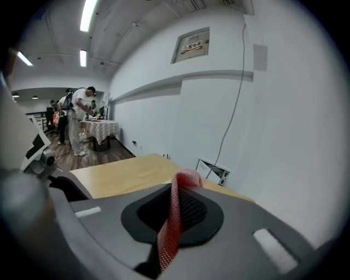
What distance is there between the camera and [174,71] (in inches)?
29.23

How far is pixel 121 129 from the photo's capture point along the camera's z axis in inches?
85.30

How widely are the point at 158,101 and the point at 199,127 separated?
2.579 ft

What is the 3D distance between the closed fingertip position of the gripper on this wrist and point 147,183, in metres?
0.221

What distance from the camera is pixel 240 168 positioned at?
0.489 metres

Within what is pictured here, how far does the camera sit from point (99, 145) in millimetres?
1896

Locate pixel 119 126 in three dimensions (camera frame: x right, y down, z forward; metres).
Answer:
(-1.679, -0.487, 2.253)

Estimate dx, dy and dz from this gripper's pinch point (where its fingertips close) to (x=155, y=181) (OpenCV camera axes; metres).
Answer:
(-0.066, 0.101, 0.190)

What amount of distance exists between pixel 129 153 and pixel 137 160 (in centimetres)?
186.7

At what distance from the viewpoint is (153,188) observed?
0.287 feet

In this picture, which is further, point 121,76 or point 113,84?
point 113,84

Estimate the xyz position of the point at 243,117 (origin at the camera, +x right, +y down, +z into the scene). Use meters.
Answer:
(0.481, -0.173, 0.471)

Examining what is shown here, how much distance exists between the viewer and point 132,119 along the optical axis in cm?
165.7

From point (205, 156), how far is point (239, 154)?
0.922ft

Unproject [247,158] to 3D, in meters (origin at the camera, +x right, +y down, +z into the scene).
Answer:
(0.501, 0.113, 0.454)

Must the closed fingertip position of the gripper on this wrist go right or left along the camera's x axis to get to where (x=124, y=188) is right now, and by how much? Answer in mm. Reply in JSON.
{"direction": "left", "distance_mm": 160}

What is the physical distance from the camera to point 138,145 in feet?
5.178

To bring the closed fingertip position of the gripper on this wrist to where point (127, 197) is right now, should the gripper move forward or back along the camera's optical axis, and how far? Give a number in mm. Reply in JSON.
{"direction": "back", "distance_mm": 46}

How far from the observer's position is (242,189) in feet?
1.518

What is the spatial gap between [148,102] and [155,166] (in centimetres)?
122.0

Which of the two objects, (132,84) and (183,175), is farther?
(132,84)

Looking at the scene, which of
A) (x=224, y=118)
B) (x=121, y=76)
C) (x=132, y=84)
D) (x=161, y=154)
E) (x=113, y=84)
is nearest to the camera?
(x=224, y=118)

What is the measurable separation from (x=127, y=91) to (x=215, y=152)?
6.601 feet

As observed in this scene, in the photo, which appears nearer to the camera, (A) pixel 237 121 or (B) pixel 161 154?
(A) pixel 237 121

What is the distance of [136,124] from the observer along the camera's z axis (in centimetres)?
156.0

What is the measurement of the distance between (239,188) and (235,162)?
0.208 m

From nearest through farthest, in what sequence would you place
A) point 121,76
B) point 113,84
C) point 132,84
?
point 132,84, point 121,76, point 113,84
